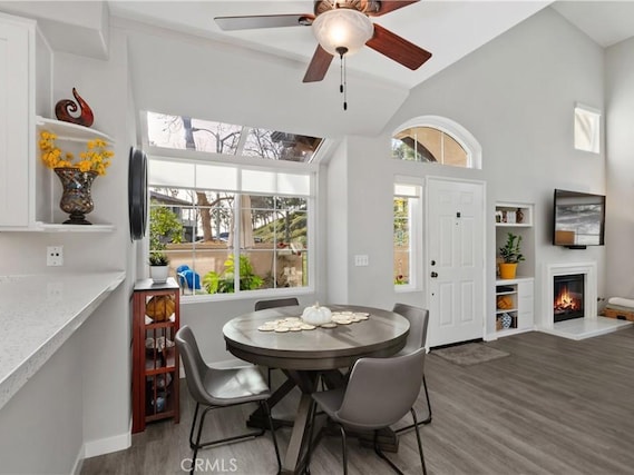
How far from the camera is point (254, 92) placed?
118 inches

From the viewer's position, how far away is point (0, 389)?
2.19ft

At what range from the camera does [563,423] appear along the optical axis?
248cm

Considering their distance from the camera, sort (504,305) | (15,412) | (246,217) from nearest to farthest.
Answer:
1. (15,412)
2. (246,217)
3. (504,305)

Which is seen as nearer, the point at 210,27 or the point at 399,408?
the point at 399,408

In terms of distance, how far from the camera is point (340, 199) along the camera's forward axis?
150 inches

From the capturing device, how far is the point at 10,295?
63.3 inches

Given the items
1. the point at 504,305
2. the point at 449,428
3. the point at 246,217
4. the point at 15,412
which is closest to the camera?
the point at 15,412

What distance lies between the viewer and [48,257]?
84.7 inches

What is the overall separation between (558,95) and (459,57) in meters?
3.71

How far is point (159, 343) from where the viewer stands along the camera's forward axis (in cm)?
266

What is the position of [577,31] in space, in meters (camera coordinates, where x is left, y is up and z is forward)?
(-4.38, 3.46, 5.72)

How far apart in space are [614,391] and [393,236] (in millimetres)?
2447

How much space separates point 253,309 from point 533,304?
4.04m

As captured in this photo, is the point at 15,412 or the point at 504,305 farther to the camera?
the point at 504,305

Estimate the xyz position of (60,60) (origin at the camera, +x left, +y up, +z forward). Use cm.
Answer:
(154, 107, 219)

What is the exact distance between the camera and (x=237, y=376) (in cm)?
226

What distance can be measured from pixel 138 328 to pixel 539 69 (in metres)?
6.17

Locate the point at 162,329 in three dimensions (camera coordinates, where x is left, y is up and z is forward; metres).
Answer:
(1.18, -0.71, 2.74)

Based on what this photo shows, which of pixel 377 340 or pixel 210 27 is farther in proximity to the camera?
pixel 210 27

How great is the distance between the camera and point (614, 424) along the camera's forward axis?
2.46 m

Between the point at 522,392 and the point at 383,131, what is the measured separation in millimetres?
2892

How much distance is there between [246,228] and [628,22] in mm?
6886
